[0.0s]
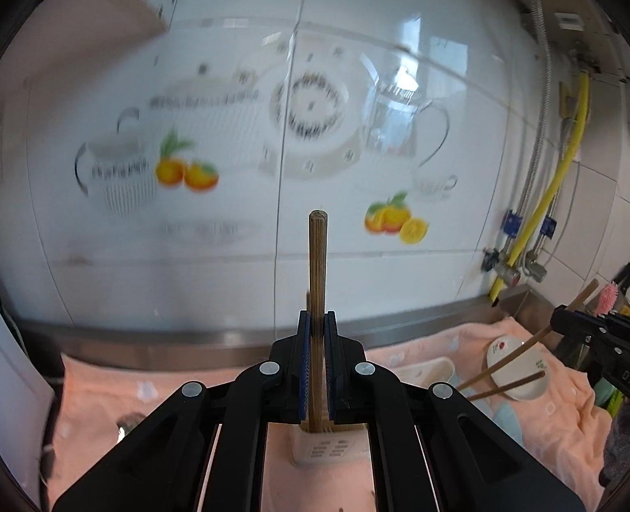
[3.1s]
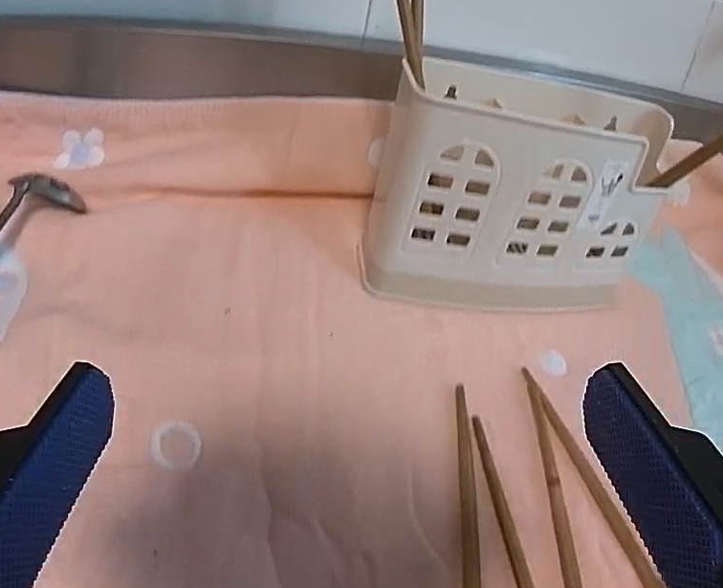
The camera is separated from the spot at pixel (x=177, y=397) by 29.3 centimetres.
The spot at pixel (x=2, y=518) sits 6.8 centimetres from the camera.
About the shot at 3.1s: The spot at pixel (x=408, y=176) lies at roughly 32.5 centimetres from the camera.
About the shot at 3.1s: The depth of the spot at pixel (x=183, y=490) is 25.5 centimetres.
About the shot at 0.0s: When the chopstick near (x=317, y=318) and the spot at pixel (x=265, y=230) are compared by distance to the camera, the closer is the chopstick near (x=317, y=318).
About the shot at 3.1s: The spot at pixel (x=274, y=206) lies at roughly 42.8 centimetres from the camera.
